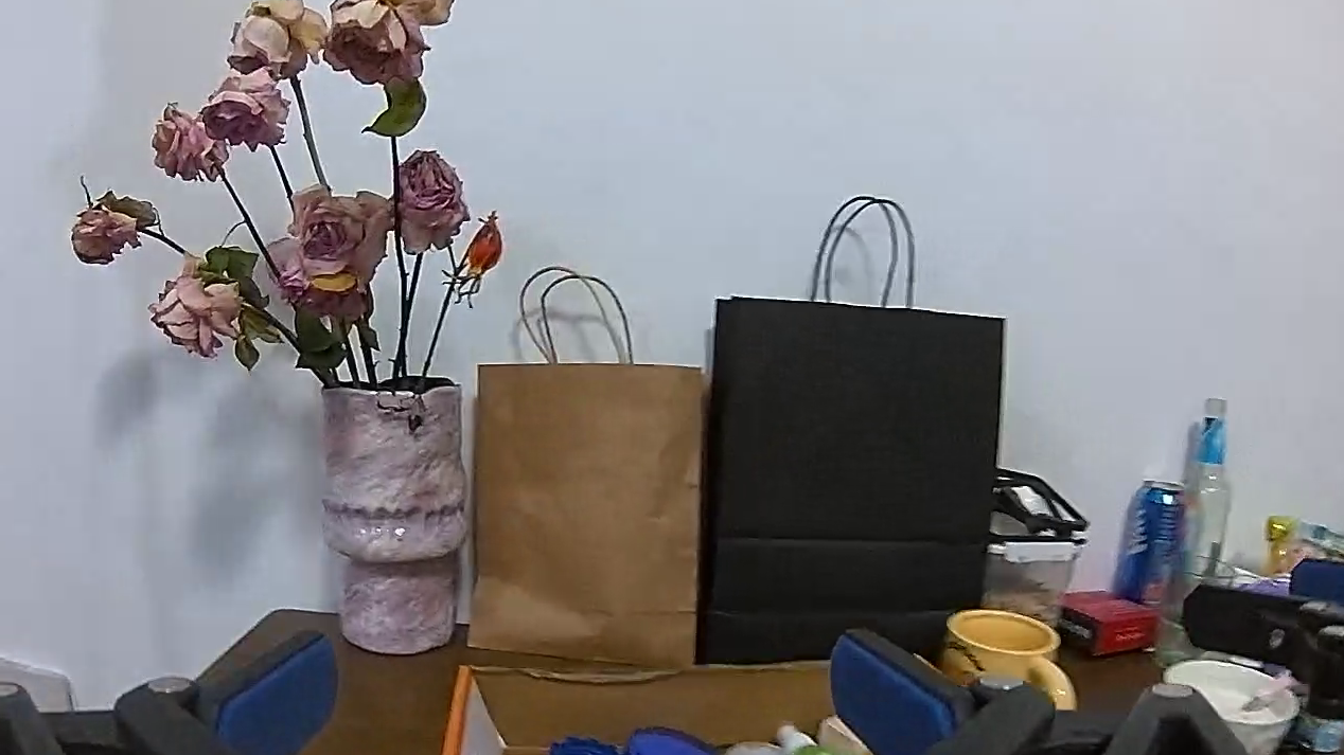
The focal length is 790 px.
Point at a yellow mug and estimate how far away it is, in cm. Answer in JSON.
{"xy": [1023, 651], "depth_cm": 52.2}
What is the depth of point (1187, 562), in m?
0.673
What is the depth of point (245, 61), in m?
0.501
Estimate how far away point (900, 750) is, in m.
0.111
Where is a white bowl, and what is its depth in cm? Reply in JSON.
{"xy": [1228, 685], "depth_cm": 45.7}
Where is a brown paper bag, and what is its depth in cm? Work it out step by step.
Position in the image: (587, 455)
Opposite edges: (475, 463), (699, 470)
Span in pixels = sqrt((699 - 475)**2 + (470 - 463)**2) = 224 px
Physical span ~ 20.6 cm
Distance = focal length * physical span / span in pixels = 790 * 20.6 / 224 = 72.7 cm
